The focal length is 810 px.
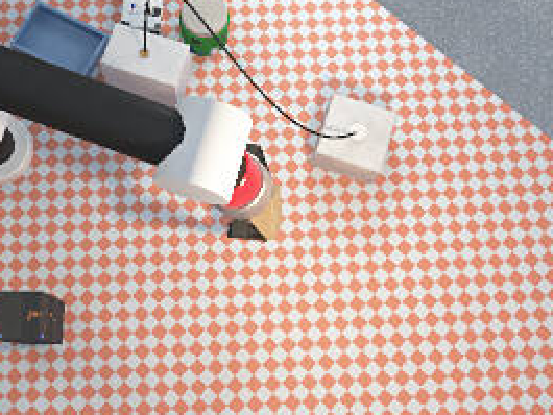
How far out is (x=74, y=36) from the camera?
4.508 feet

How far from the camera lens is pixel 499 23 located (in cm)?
214.6

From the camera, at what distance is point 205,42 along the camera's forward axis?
1324 mm

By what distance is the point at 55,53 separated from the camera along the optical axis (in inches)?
53.75

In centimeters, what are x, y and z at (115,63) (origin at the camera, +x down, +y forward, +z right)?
(-22.3, 123.2, -24.9)

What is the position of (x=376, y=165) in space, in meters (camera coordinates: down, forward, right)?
(-0.068, 1.297, 0.154)

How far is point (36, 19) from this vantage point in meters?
1.373

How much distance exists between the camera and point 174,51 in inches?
48.99

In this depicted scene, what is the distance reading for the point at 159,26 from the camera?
53.95 inches

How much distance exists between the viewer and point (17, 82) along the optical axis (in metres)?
0.831

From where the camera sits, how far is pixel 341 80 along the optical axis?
4.614 ft

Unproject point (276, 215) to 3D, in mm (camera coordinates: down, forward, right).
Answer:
(11, 1212, -2)
